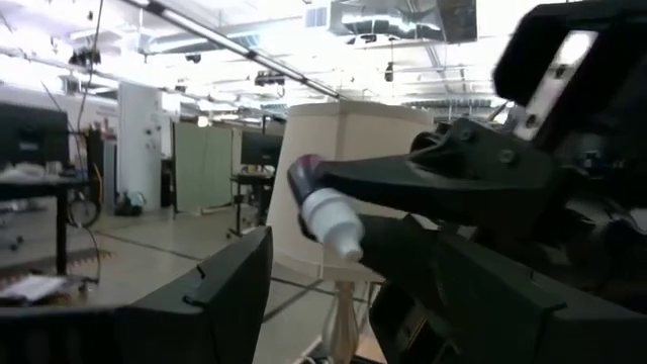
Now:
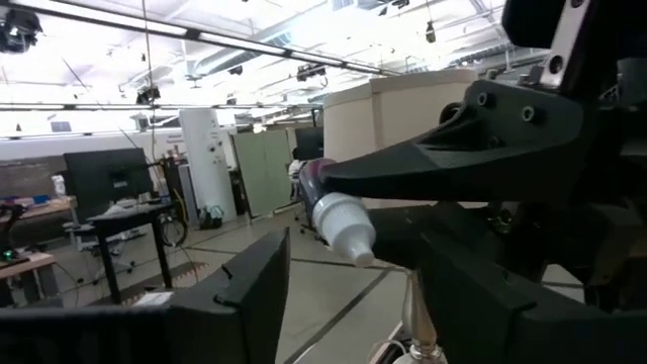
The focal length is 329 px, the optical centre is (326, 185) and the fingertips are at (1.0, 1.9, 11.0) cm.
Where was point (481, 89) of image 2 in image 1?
[465, 126]
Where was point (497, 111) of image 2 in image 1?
[477, 148]
